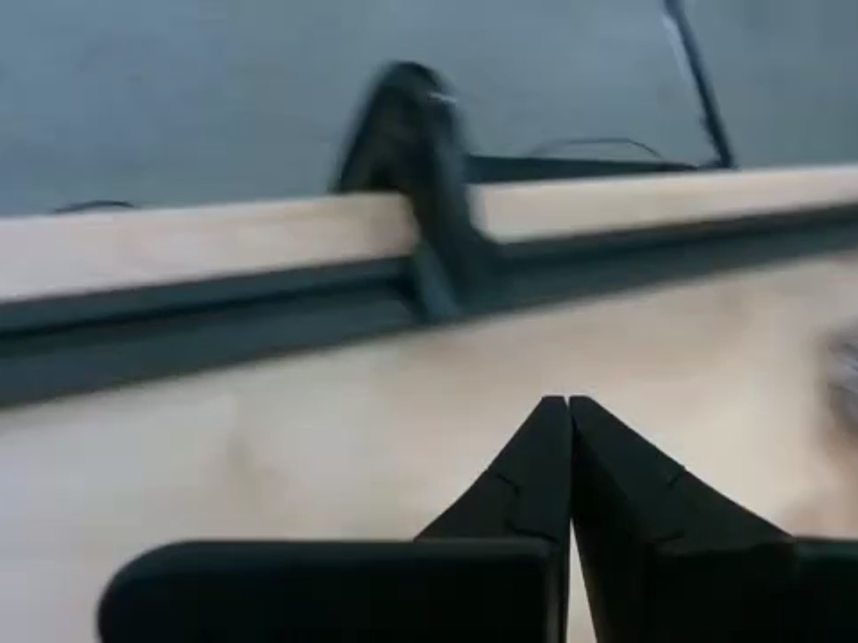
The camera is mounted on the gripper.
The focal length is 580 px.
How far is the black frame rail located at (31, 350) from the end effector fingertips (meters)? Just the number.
0.118
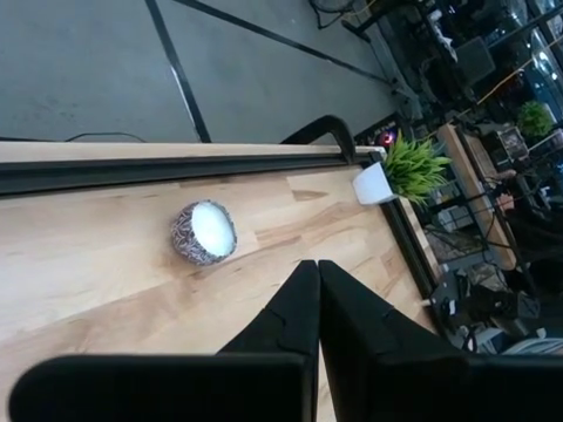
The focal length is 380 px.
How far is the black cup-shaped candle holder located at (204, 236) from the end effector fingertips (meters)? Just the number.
0.262
